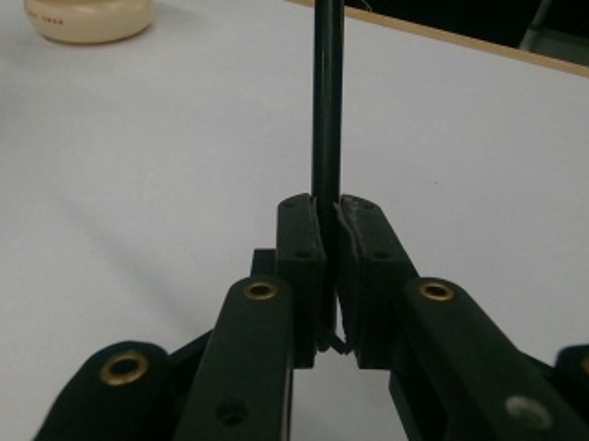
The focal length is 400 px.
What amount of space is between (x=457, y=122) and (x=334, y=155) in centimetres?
20.8

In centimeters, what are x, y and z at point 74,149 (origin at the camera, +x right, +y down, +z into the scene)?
(-12.1, -3.9, 21.9)

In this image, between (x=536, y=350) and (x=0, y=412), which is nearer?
(x=0, y=412)

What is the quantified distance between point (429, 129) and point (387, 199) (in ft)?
0.260

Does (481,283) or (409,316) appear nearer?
(409,316)

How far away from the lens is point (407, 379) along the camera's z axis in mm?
70

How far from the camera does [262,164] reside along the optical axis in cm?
21.7

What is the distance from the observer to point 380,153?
230 mm

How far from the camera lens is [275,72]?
30.3 centimetres

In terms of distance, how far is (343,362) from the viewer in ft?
0.442

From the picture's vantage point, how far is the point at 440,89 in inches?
11.65

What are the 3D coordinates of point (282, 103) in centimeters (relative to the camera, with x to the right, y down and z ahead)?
(-0.8, -7.9, 26.9)

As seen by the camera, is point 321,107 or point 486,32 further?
point 486,32

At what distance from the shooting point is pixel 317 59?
82 millimetres

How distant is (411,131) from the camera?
9.82 inches

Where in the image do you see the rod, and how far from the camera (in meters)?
(328, 111), 0.082 meters

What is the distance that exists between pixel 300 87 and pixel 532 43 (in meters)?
1.451

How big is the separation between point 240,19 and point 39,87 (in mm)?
201
